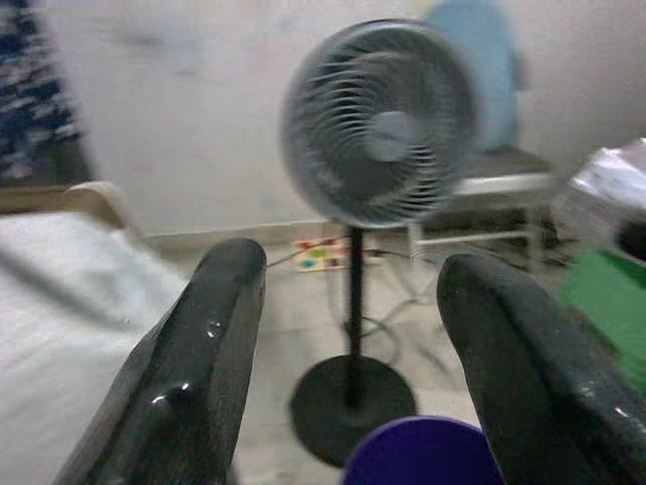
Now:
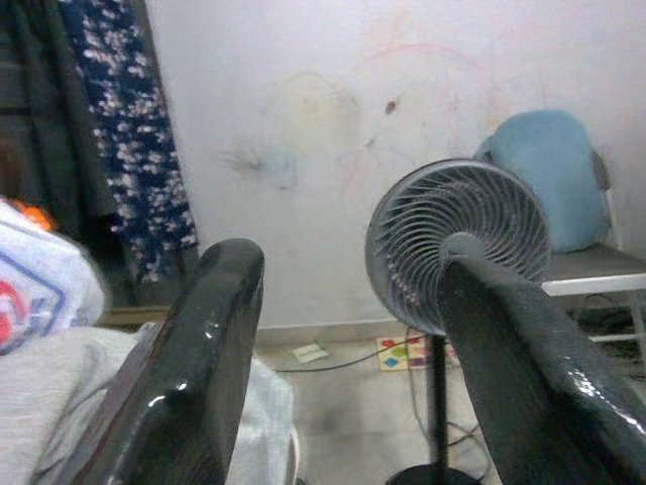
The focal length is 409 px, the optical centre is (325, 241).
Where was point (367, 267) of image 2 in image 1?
[283, 151]
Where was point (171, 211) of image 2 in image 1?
[35, 92]
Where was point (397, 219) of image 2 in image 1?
[318, 93]
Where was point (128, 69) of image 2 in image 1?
out of view
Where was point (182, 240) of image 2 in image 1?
[56, 132]
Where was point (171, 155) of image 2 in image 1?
[22, 12]
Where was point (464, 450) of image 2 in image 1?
[376, 339]
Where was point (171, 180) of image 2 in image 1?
[29, 48]
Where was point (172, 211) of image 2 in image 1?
[37, 92]
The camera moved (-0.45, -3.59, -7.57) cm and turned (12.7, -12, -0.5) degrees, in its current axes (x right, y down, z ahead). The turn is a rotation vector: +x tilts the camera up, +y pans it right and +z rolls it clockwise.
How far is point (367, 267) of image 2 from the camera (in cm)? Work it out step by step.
In image 1: (283, 151)
Lens distortion: small
Without the rotation = (283, 151) rotated by (-12.7, 12, 0.5) degrees = (370, 243)
Parallax in y = 243 - 267 = -24 px
Pixels from centre = 243 - 241 = 2 px
Depth = (focal length * move down - pixels from centre * move ahead) / parallax = (409 * (-3.59) - 2 * (-7.57)) / (-24) = (-1468.31 - (-15.14)) / (-24) = -1453.17 / (-24) = 60.5 cm
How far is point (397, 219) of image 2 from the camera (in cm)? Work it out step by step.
In image 1: (318, 93)
Lens distortion: small
Without the rotation = (318, 93) rotated by (-12.7, 12, 0.5) degrees = (404, 188)
Parallax in y = 188 - 219 = -31 px
Pixels from centre = 188 - 241 = -53 px
Depth = (focal length * move down - pixels from centre * move ahead) / parallax = (409 * (-3.59) - (-53) * (-7.57)) / (-31) = (-1468.31 - 401.21) / (-31) = -1869.52 / (-31) = 60.3 cm
